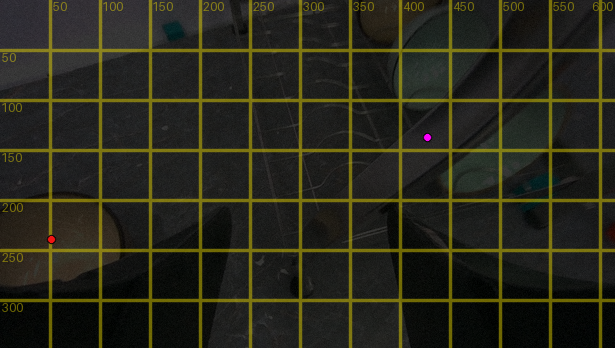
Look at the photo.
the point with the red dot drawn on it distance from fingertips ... 26.5 cm.
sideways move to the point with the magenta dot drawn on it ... Right by 4.2 cm.
